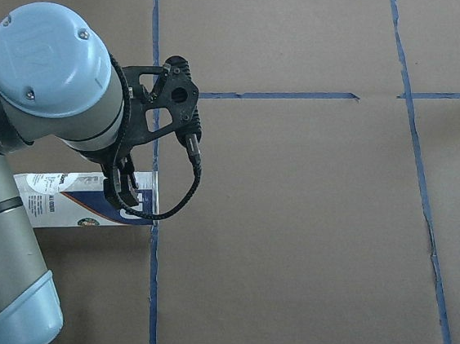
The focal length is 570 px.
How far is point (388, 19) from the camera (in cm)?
94.8
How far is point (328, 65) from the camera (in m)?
0.924
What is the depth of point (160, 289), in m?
0.790
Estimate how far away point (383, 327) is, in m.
0.777
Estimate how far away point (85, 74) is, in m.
0.379
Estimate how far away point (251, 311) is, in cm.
78.4
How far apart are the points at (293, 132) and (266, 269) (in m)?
0.220
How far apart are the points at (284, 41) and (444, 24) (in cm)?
27.0
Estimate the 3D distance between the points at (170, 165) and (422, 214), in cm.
37.4
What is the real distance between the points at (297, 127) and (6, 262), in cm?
58.8
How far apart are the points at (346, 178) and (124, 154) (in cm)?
42.3
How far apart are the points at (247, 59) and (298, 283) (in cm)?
36.3
